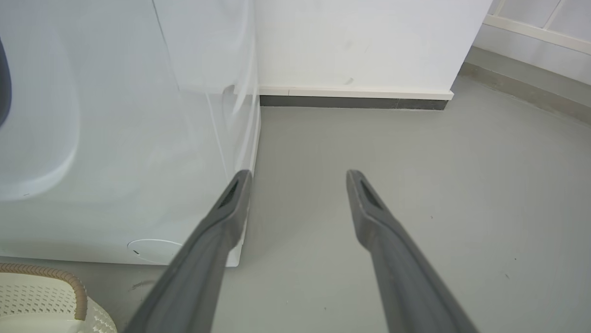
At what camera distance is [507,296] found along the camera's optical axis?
44.3 cm

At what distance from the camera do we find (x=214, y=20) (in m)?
0.27

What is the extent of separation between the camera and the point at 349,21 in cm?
67.5

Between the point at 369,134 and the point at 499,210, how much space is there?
395mm

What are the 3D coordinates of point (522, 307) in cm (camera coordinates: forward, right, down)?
(42.7, 42.4, 26.4)

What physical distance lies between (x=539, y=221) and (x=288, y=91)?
77.9 centimetres

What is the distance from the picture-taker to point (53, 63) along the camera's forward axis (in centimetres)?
18.0

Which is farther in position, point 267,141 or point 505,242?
point 267,141

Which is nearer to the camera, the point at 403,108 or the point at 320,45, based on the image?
the point at 320,45

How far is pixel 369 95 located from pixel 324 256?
58.2 cm

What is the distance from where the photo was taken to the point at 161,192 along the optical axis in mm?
276

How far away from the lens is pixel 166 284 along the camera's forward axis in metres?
0.06

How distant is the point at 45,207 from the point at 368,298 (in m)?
0.52

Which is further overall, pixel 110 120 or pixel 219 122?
pixel 219 122

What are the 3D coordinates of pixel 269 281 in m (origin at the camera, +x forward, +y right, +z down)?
(0.458, -0.051, 0.219)

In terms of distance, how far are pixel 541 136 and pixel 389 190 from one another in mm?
672

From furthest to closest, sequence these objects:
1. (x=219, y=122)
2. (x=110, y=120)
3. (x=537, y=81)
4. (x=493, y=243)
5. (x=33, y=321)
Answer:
(x=537, y=81) > (x=493, y=243) > (x=33, y=321) > (x=219, y=122) > (x=110, y=120)

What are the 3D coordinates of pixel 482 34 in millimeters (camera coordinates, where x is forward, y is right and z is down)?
(1177, 956, -674)

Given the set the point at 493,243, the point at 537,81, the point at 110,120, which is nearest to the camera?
the point at 110,120

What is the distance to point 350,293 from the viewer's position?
44.6cm

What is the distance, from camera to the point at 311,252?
1.643 feet

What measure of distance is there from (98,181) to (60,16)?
0.18 meters

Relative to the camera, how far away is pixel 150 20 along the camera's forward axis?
0.15 metres
